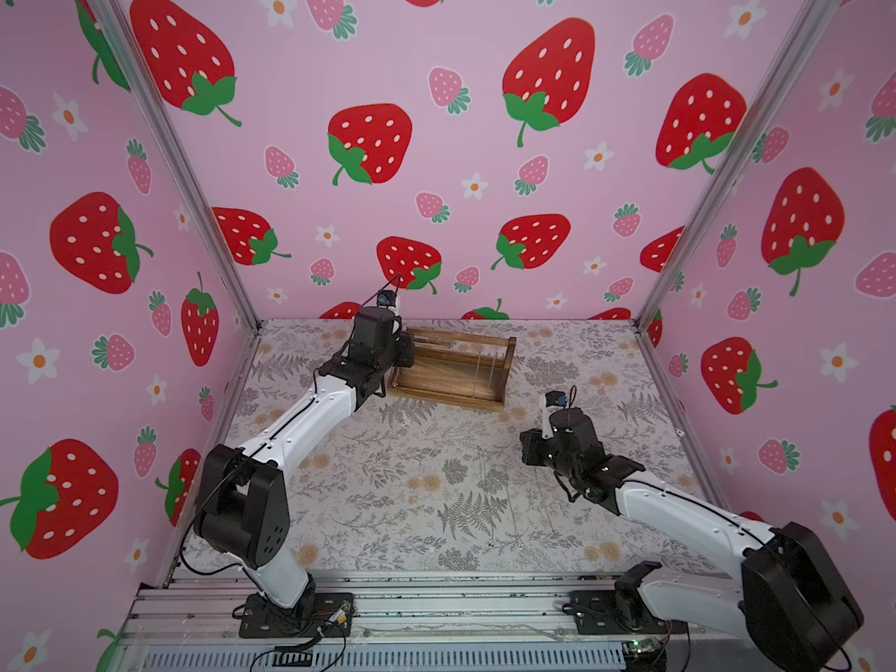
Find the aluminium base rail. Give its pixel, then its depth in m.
(406, 623), 0.753 m
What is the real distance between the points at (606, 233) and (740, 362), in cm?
43.2
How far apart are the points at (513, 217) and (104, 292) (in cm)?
87.0
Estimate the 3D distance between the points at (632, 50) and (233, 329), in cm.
114.3
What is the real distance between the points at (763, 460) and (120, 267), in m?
1.298
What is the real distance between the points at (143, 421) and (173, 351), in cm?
20.6
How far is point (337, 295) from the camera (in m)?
1.204
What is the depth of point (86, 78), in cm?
67.8
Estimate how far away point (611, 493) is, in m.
0.602
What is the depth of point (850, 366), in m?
0.655
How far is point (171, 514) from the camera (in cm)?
88.4
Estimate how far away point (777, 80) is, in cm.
76.4
